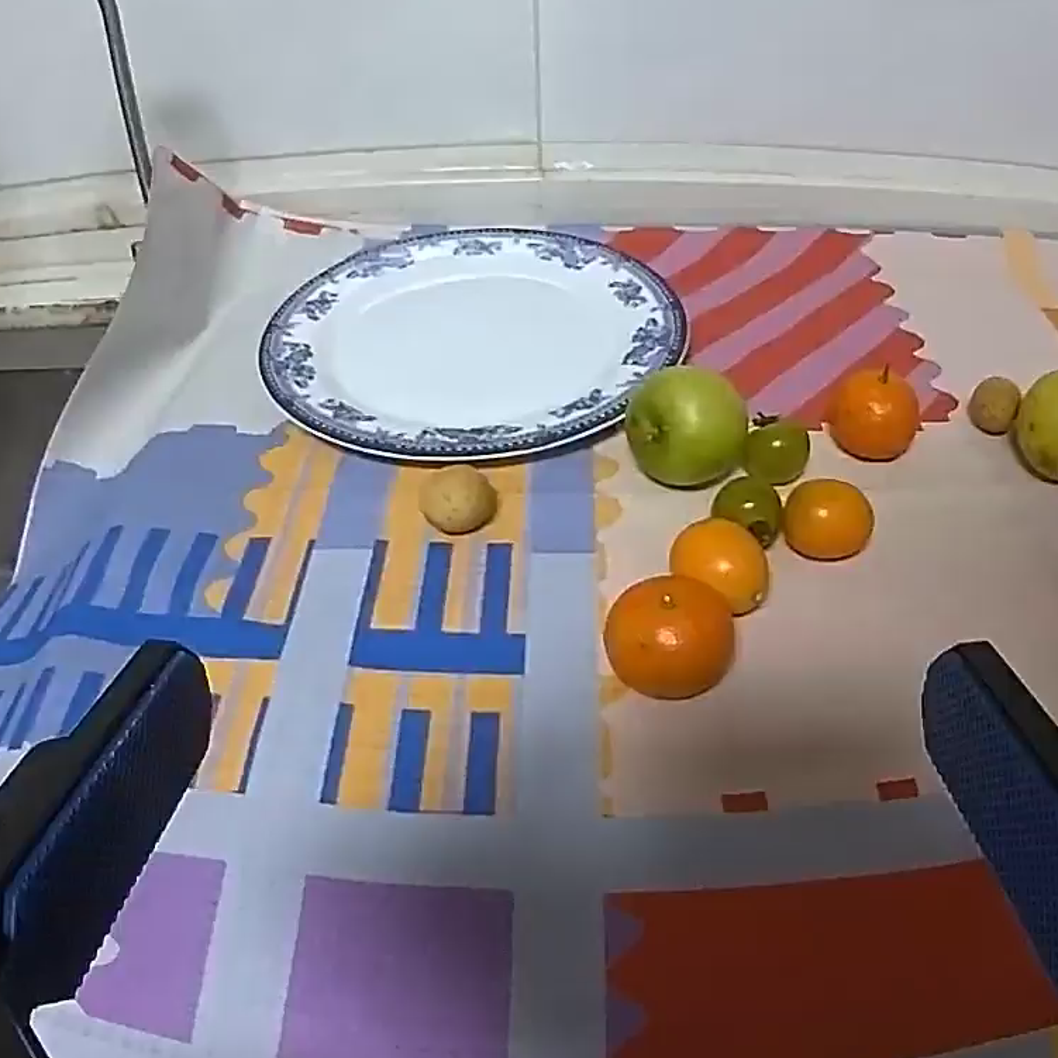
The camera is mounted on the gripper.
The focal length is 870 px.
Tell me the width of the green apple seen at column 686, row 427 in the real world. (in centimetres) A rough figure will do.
Best guess: 5 centimetres.

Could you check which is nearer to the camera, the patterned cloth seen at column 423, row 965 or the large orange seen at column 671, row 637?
It's the patterned cloth.

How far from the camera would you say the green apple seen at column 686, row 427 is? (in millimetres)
Depth: 335 millimetres.

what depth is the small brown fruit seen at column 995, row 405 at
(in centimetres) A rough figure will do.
Its depth is about 37 centimetres.

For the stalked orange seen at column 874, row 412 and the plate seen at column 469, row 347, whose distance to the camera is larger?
The farther one is the plate.

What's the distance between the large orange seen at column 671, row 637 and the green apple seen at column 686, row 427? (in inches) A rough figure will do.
They're about 4 inches apart.

